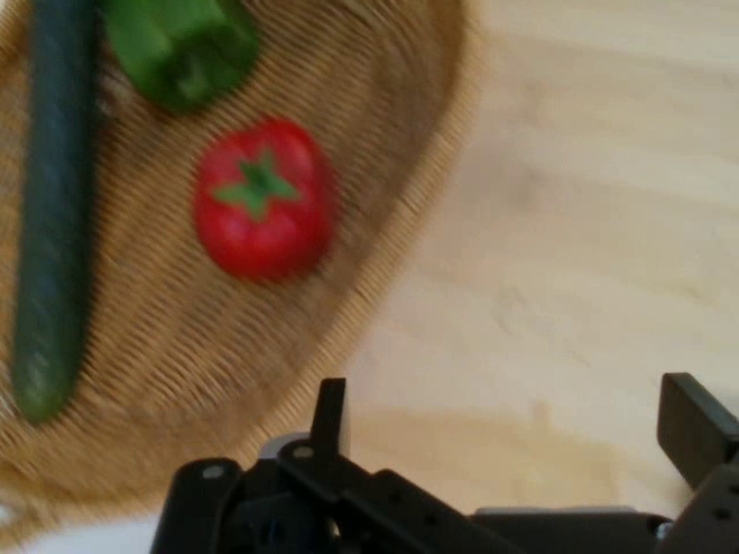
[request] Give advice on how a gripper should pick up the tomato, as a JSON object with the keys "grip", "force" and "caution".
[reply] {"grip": "close the jaws around opposite sides", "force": "gentle", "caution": "avoid squashing it or snagging the basket"}
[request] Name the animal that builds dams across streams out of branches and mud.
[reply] The beaver
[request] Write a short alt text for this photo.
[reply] Robot gripper beside a basket of vegetables
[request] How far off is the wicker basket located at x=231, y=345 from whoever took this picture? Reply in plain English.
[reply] Roughly 369 mm from the viewpoint.
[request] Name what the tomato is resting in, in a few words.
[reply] A woven wicker basket
